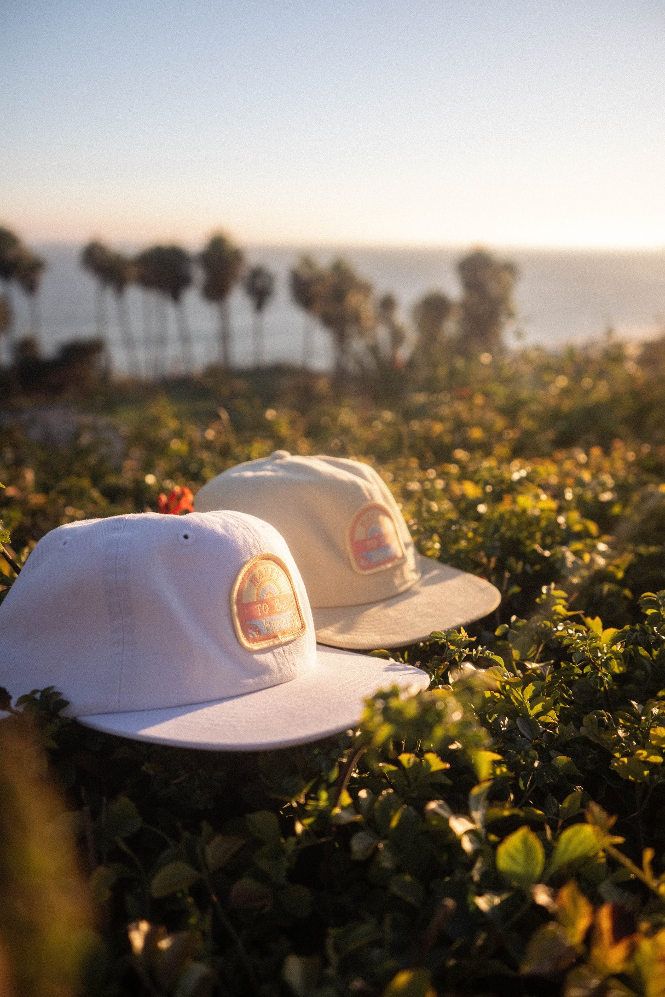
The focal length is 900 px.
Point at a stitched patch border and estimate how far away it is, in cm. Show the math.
Pixel: (265, 604)
Endpoints: (261, 553), (270, 646)
Size in the image = sqrt((270 - 261)^2 + (646 - 553)^2) = 93 px
True size: about 5.4 cm
Depth = focal length * true size / size in the image = 900 * 5.4 / 93 = 52.3 cm
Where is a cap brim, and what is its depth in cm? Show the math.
Pixel: (272, 707)
Endpoints: (81, 722), (428, 677)
Size in the image = sqrt((428 - 81)^2 + (722 - 677)^2) = 350 px
True size: about 18.6 cm
Depth = focal length * true size / size in the image = 900 * 18.6 / 350 = 47.8 cm
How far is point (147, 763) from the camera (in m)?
0.493
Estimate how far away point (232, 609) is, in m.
0.509
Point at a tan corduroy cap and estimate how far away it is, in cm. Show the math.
Pixel: (350, 551)
Endpoints: (239, 465), (452, 626)
Size in the image = sqrt((452 - 239)^2 + (626 - 465)^2) = 267 px
True size: about 19.6 cm
Depth = focal length * true size / size in the image = 900 * 19.6 / 267 = 66.1 cm
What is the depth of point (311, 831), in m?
0.460
